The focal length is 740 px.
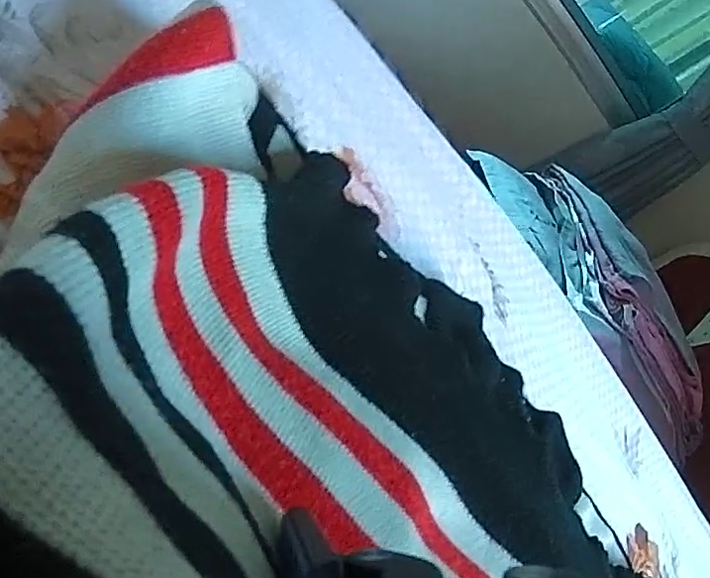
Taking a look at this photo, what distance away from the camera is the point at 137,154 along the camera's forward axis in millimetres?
196

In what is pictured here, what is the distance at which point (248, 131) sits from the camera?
0.255 m

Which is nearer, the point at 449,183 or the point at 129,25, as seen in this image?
the point at 129,25

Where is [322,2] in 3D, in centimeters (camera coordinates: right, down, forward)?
(-1.7, -19.6, 48.0)

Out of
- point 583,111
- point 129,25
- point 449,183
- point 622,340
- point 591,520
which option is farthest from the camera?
point 583,111

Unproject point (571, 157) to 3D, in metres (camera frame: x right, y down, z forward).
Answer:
(0.614, -0.369, 1.987)

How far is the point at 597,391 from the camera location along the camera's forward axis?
57.7cm

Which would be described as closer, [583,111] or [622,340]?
[622,340]

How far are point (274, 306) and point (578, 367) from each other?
40.0 cm

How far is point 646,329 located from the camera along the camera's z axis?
3.882 ft

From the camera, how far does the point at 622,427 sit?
0.594 metres

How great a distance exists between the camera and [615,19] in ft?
6.921

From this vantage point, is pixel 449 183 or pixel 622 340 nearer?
pixel 449 183

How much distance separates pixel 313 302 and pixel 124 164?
0.075 m

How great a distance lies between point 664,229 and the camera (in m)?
2.085

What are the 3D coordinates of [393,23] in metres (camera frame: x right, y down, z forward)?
(0.118, -0.688, 1.837)

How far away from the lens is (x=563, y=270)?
4.010 ft

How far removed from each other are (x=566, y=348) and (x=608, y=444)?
8.2cm

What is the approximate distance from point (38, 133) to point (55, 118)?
0.012 metres

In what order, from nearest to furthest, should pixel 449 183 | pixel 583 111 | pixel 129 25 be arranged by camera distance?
pixel 129 25
pixel 449 183
pixel 583 111

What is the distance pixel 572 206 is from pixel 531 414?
3.570 ft

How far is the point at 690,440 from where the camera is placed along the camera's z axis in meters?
1.293

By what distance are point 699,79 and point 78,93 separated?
2.004m
